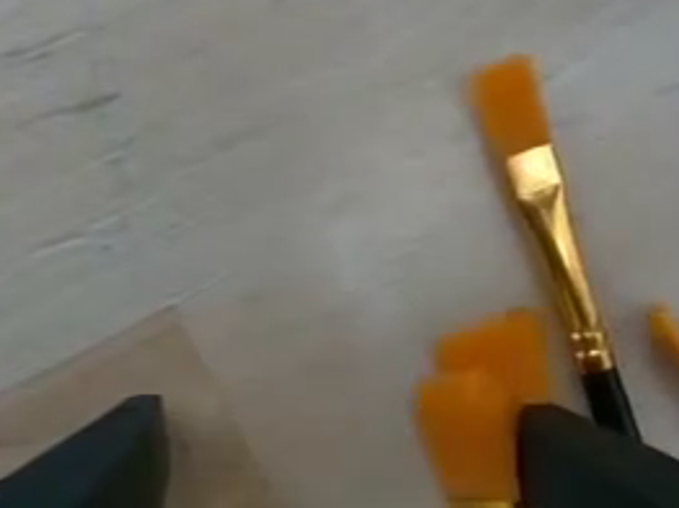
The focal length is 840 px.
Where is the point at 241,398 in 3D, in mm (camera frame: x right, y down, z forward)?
(-13, 19, 108)

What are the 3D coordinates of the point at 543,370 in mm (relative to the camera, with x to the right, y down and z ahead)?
(27, 16, 113)

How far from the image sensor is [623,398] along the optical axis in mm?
114

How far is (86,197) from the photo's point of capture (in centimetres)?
10.3

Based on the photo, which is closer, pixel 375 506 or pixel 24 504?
pixel 24 504

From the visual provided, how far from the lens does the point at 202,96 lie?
0.343 feet

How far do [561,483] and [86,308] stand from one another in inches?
2.38

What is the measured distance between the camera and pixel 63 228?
0.103 metres

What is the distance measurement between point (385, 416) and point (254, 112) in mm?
43

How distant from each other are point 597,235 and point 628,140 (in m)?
0.013

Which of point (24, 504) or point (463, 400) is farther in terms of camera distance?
point (463, 400)

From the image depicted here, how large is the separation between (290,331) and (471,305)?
2.4 centimetres

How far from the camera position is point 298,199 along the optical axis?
107 mm

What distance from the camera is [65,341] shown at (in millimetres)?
104

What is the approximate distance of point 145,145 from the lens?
10.4cm

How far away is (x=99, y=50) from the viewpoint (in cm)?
10.2

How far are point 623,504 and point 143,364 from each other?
2.30 inches

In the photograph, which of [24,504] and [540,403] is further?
[540,403]

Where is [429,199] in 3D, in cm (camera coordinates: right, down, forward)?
(1.1, -0.7, 11.0)

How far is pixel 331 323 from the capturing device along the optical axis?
109 mm

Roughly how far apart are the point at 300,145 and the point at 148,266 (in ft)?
0.081
